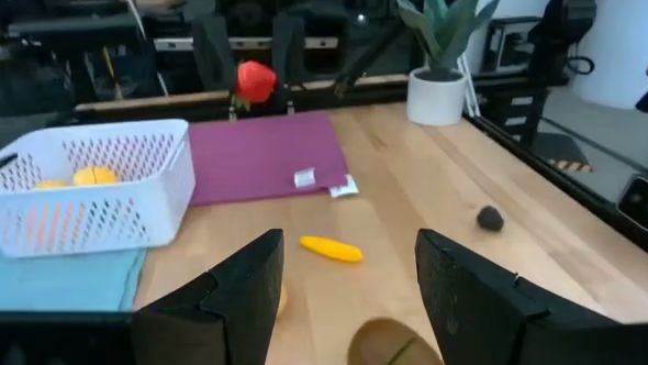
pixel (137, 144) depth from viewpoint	43.3 centimeters.
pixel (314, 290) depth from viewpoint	30.9 centimeters.
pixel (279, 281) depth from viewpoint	9.7 centimeters.
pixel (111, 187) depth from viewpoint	30.4 centimeters.
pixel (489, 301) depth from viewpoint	6.8 centimeters.
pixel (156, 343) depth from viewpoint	3.9 centimeters.
